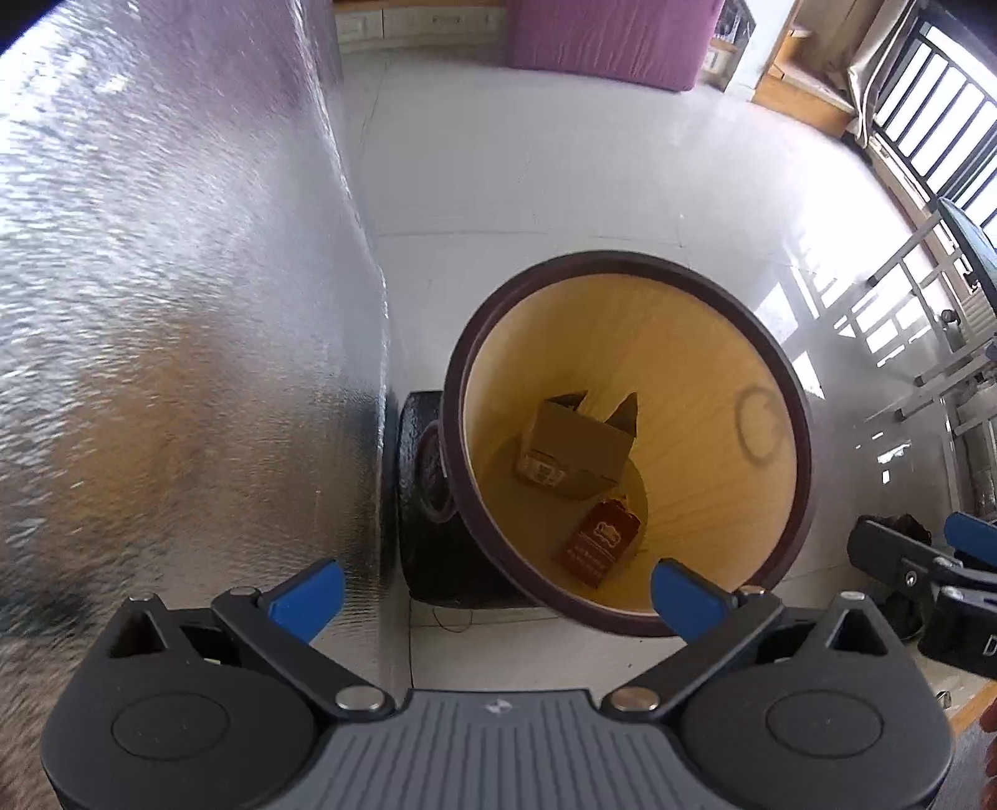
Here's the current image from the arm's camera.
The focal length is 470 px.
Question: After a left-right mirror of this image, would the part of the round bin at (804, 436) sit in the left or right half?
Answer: left

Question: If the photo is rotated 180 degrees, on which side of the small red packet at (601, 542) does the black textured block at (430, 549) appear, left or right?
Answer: right

